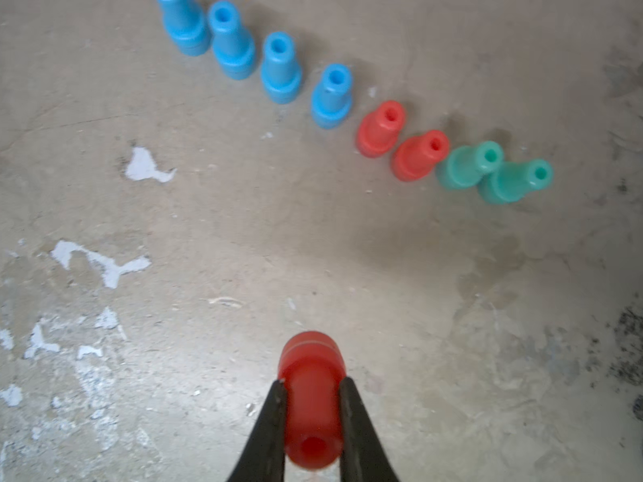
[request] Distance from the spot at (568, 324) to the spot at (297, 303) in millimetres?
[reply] About 206 mm.
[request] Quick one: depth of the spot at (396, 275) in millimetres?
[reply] About 198 mm.
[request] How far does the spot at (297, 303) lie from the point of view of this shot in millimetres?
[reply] About 189 mm.
